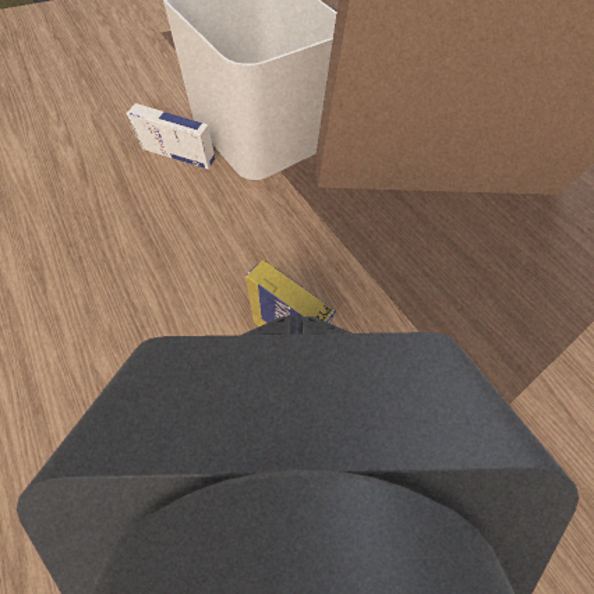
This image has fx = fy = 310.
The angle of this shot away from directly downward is 24°.
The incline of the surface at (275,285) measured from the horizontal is 1°.
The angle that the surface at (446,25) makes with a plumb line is 0°.
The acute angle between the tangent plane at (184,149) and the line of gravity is 0°.
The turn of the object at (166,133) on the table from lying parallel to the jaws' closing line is 20°.
